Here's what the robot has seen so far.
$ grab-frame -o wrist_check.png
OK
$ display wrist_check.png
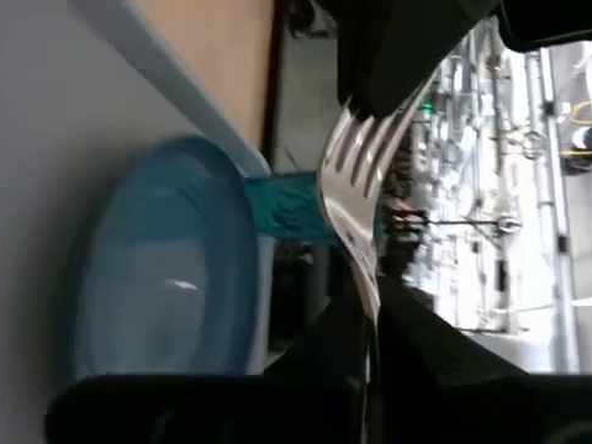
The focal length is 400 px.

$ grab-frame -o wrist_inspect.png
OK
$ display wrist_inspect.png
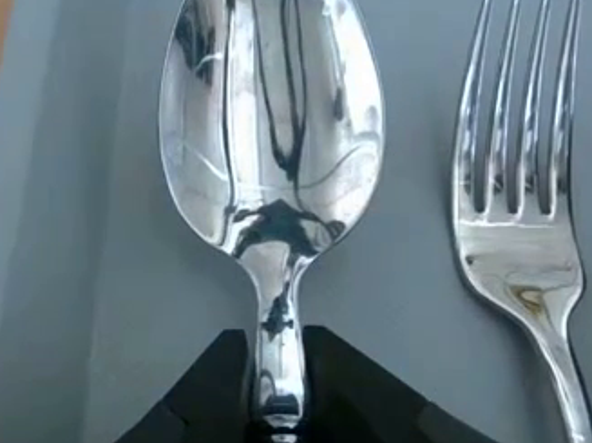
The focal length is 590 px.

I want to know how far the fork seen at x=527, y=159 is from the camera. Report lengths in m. 0.140
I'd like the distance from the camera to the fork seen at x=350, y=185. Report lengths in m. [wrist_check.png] 0.100
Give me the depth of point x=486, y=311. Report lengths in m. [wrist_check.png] 3.467
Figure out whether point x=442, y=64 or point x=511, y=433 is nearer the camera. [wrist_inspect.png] point x=511, y=433
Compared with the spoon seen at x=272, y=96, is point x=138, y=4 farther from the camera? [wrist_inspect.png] Yep.
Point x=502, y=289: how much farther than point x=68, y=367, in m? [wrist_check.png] 3.230
